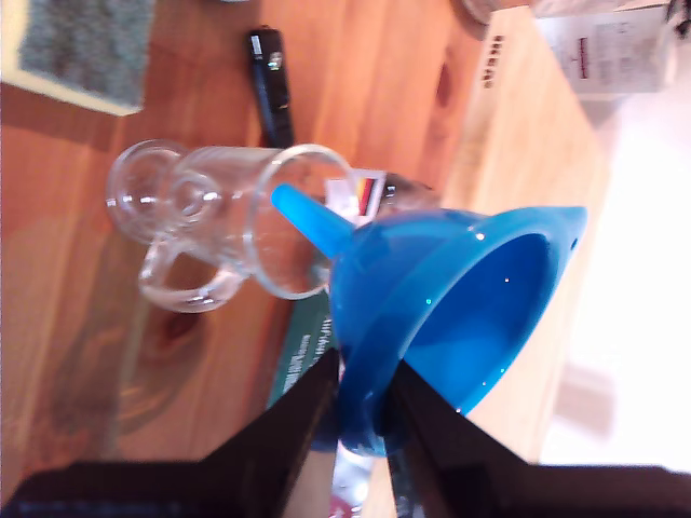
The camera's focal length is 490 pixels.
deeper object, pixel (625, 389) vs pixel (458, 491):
Pixel (625, 389)
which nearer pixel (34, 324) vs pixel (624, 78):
Pixel (34, 324)
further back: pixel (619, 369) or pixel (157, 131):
Pixel (619, 369)
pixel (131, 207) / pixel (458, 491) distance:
236 millimeters
